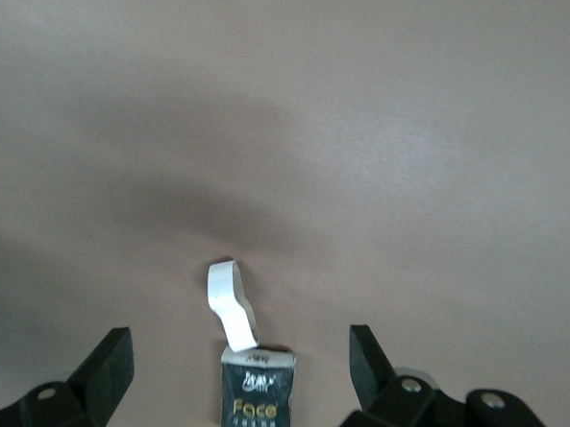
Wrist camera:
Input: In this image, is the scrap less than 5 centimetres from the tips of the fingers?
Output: No.
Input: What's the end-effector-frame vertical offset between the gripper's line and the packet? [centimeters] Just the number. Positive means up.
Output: -8.6
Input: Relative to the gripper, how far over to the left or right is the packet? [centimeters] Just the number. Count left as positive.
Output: -0.5
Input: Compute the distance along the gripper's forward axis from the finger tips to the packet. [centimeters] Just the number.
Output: 8.9
